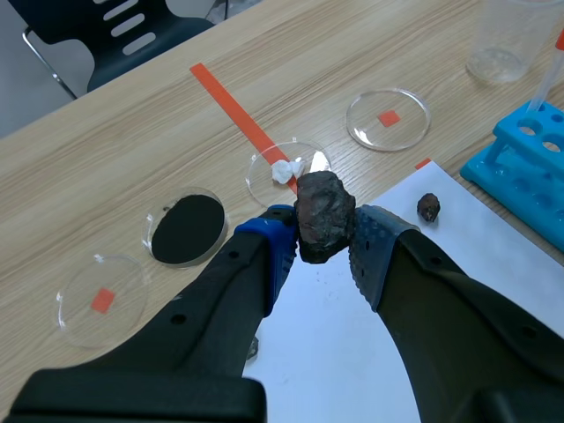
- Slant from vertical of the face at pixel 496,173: 77°
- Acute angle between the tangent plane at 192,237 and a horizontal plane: 3°
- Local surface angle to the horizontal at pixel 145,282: 0°
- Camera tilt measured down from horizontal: 59°
